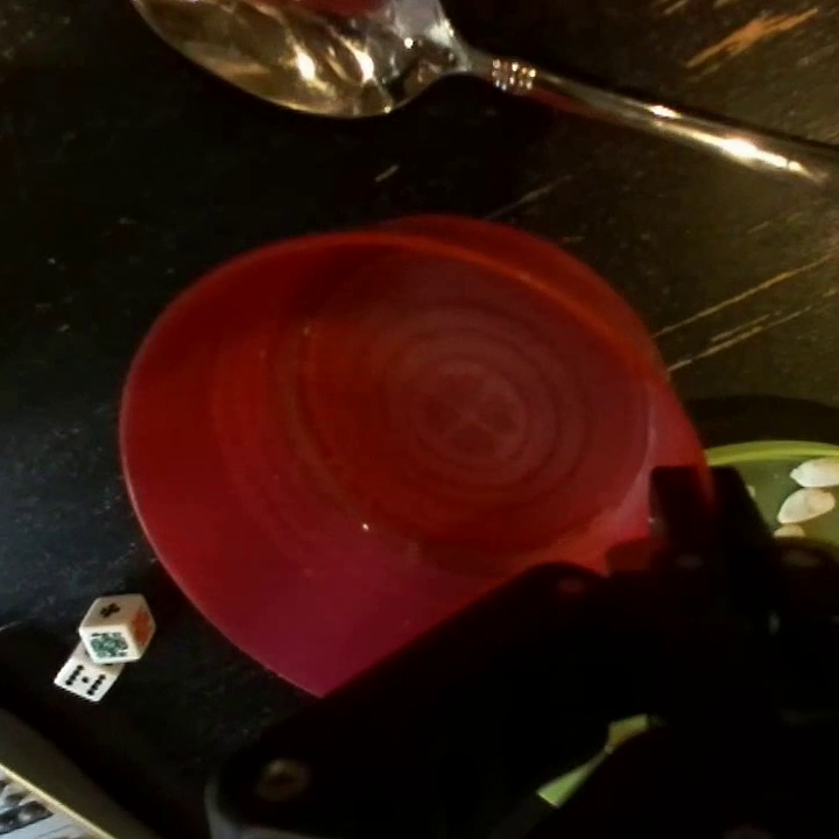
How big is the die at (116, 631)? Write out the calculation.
Actual span ≈ 2.2 cm
Endpoints: (112, 597), (120, 662)
Span in pixels = √((120 − 112)² + (662 − 597)²) = 65 px
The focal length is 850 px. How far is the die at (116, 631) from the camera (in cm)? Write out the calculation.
Depth = focal length × actual span / span in pixels = 850 × 2.2 / 65 = 28.8 cm
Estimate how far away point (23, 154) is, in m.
0.22
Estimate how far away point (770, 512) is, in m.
0.28
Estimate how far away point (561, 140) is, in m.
0.22
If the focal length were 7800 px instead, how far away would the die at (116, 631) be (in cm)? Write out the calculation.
Depth = focal length × actual span / span in pixels = 7800 × 2.2 / 65 = 264.0 cm
